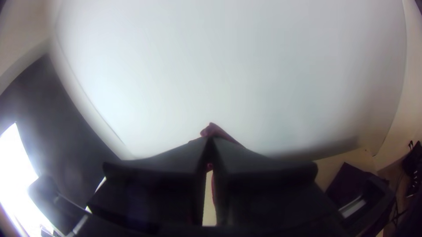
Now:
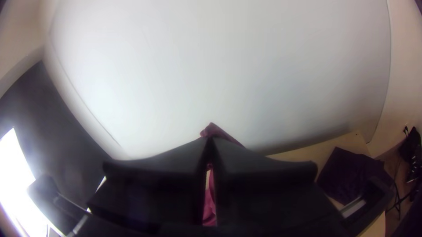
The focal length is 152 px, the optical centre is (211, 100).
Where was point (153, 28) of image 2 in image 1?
[162, 29]
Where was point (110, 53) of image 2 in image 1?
[116, 52]
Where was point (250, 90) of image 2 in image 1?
[263, 100]
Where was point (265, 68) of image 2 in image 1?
[281, 77]
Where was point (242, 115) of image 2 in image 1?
[252, 124]
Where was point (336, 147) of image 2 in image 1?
[344, 163]
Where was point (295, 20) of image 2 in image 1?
[315, 28]
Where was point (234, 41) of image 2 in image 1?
[250, 48]
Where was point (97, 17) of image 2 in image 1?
[103, 14]
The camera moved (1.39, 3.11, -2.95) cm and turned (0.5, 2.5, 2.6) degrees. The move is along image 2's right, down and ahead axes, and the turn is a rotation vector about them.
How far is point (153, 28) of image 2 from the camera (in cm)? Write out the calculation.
Match in image 1: (162, 29)
Lens distortion: too large to triangulate
Estimated depth ~ 46.9 cm
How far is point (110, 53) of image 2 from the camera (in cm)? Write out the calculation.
Match in image 1: (116, 52)
Lens distortion: too large to triangulate
Estimated depth ~ 57.8 cm
